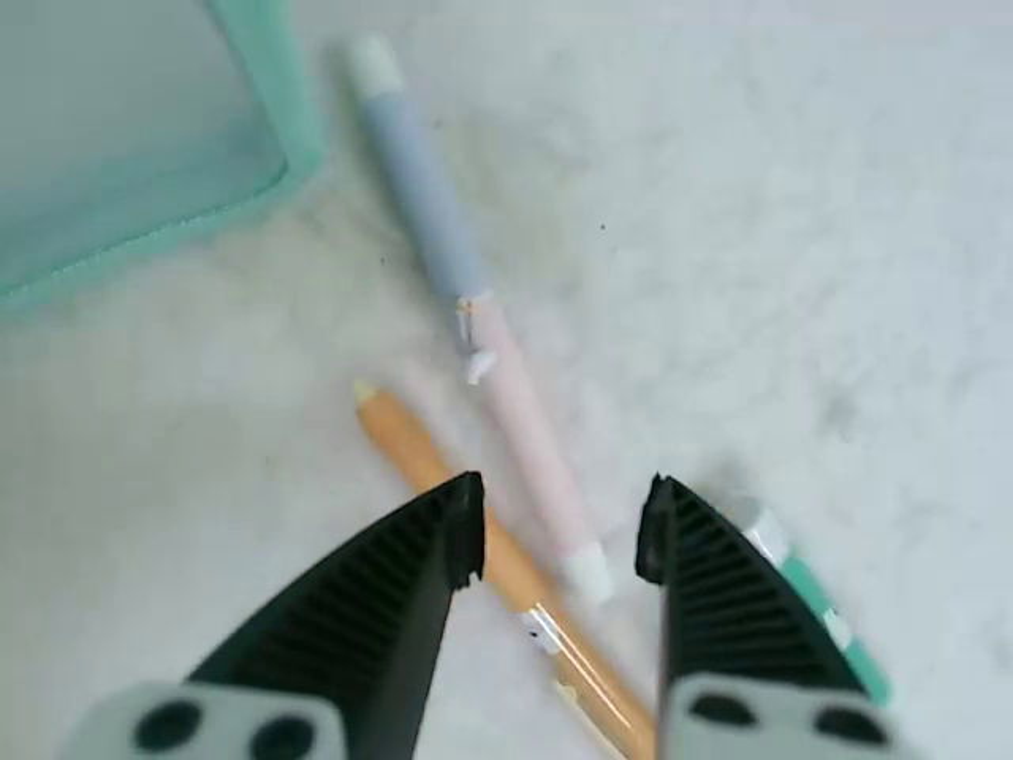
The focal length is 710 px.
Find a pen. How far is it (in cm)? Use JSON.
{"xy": [420, 189], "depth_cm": 16.6}
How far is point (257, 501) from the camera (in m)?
0.168
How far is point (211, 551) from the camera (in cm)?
16.7
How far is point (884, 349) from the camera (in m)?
0.191
